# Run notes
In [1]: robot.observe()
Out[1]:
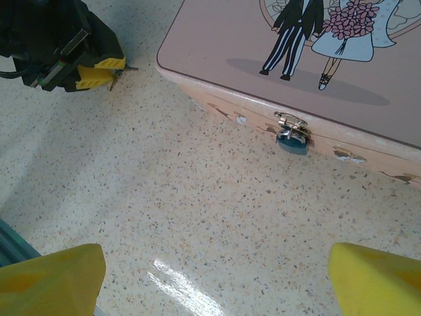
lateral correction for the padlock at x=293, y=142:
Right by 2.4 inches.
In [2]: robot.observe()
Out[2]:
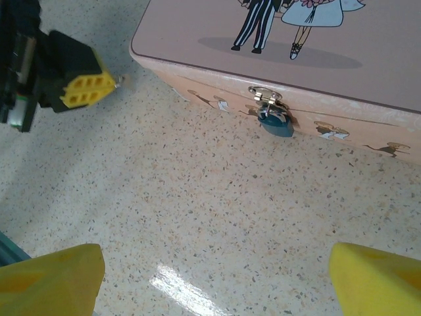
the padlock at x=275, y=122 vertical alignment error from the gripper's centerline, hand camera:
Up by 0.5 inches.
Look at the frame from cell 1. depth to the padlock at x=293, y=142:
7.8 inches.
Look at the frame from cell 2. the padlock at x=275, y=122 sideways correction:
Right by 1.8 inches.
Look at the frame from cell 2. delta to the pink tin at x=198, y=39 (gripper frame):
Left by 0.4 inches; up by 2.7 inches; forward by 5.2 inches.
